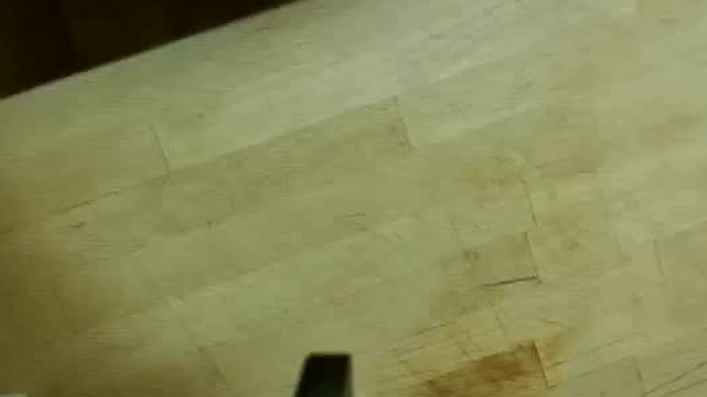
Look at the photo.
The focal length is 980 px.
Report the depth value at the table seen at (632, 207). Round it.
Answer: around 0.40 m
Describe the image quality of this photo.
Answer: Dim, soft and slightly blurry
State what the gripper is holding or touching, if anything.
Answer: Nothing that can be seen
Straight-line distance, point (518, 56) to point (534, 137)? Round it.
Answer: around 0.03 m
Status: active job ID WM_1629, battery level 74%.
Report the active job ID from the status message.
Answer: The active job ID is WM_1629.
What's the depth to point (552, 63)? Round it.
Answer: around 0.39 m
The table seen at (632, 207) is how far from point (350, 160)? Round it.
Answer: around 0.12 m
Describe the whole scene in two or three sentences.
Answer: A pale wooden surface made of joined strips fills most of the view, with a reddish-brown patch towards the lower right. The upper left corner is dark, beyond the edge of the surface. A dark, blunt-ended shape pokes in from the bottom edge.
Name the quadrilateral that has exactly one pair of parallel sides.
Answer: A trapezoid (trapezium in British English)
